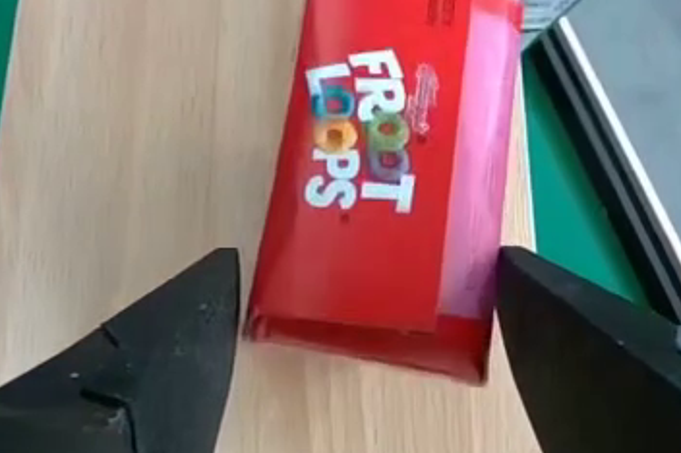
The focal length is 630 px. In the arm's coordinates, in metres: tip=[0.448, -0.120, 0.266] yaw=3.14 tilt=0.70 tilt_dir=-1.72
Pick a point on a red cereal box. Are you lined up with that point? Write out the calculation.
Red cereal box: pixel (385, 210)
Where the gripper would land if lowered vertically: (382, 281)
Error right in the image ~ 0.000 m
Error up in the image ~ 0.011 m
Image right, in the arm's axes = (cos(yaw), sin(yaw)) = (cos(3.14), sin(3.14)) = (-1.000, 0.002)
Image up, in the arm's axes = (-sin(yaw), cos(yaw)) = (-0.002, -1.000)
Move = error right * image right + error up * image up = 0.000 * (-1.000, 0.002) + 0.011 * (-0.002, -1.000) = (0.000, -0.011) m
Goal = tip + move = (0.448, -0.120) + (0.000, -0.011) = (0.448, -0.131) m
Length of the move = sqrt(0.000**2 + (-0.011)**2) = 0.011 m
Lined up (within 0.02 m)? 0.011 < 0.02, so yes
